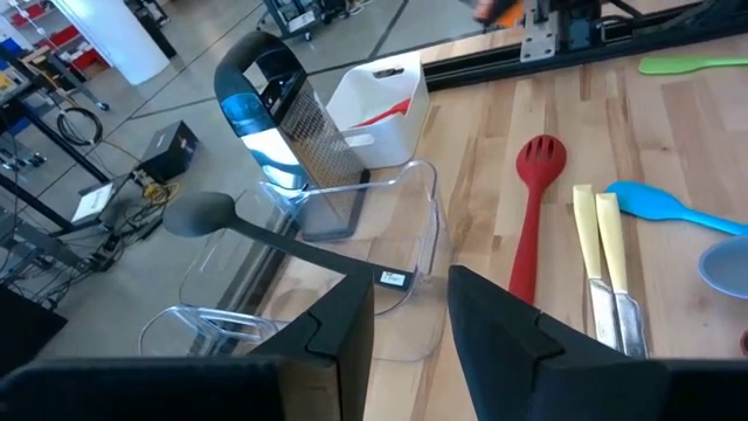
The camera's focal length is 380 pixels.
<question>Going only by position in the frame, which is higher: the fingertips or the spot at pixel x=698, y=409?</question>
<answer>the fingertips</answer>
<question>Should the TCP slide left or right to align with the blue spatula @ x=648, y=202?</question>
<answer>right</answer>
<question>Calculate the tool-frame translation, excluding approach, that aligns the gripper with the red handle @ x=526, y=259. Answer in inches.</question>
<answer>right: 5.2 inches, then down: 4.3 inches</answer>
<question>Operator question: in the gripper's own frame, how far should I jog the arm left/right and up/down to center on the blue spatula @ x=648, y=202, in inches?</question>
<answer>right: 9.7 inches, then down: 2.2 inches</answer>
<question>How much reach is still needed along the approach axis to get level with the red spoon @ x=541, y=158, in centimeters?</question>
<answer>~34.2 centimeters</answer>
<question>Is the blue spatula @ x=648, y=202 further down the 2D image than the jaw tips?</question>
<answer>no</answer>
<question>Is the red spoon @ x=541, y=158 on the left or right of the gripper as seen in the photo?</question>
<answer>right</answer>
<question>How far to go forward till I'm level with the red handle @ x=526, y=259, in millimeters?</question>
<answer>~233 millimeters</answer>
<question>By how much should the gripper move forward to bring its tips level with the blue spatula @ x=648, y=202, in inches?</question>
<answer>~9.6 inches</answer>
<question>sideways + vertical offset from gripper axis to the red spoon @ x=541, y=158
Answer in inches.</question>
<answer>right: 7.1 inches, then down: 1.4 inches</answer>
